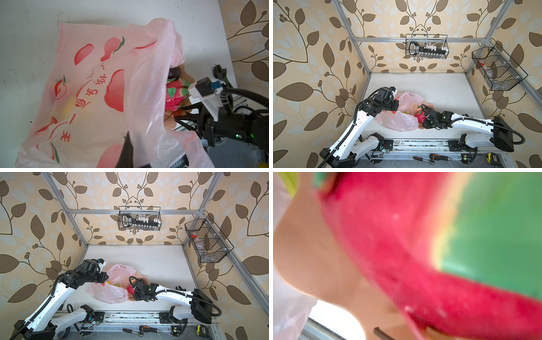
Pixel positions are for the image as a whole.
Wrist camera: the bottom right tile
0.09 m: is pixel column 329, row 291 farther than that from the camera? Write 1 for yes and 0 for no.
1
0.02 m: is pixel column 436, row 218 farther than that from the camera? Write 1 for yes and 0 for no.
1
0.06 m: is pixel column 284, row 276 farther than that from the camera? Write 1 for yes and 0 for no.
1
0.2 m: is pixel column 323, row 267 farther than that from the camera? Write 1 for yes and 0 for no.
0
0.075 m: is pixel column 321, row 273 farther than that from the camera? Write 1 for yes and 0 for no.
1
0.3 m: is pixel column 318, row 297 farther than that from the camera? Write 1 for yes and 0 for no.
0
